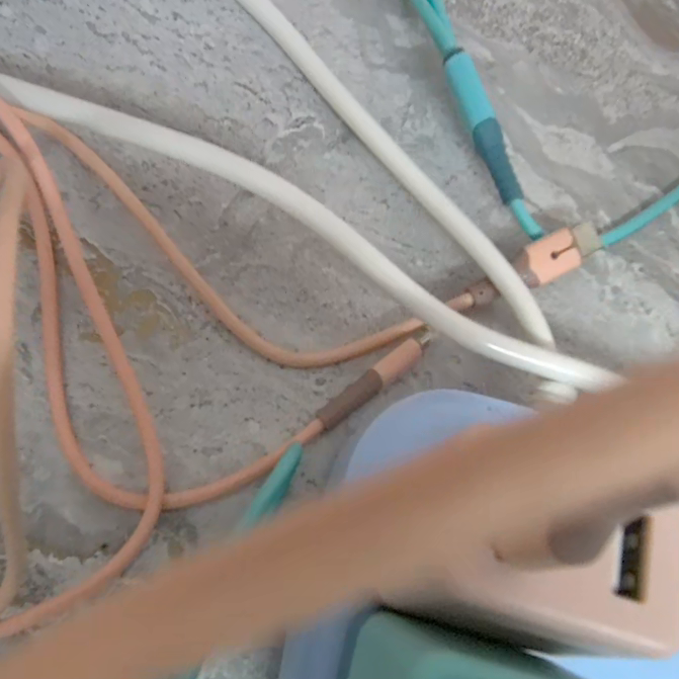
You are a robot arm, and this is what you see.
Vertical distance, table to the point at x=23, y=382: 0.0cm
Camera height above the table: 17.4cm
